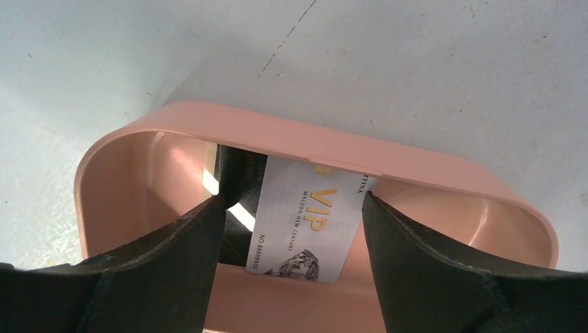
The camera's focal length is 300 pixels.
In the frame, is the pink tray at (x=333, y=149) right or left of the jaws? Right
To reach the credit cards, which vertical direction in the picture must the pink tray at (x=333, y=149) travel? Down
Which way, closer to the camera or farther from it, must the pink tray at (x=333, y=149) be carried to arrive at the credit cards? Farther
